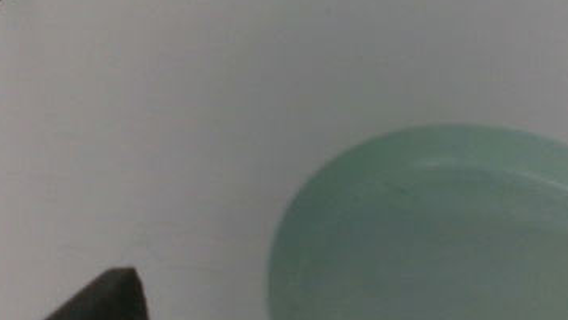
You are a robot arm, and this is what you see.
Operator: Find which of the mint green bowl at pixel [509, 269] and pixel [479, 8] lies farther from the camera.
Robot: pixel [479, 8]
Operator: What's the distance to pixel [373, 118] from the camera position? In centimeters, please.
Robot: 34.9
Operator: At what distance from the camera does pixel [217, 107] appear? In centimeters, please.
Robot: 34.7
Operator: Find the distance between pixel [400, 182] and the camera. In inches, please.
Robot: 12.3
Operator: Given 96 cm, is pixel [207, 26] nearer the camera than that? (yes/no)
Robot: yes
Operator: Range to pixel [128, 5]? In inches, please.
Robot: 16.2
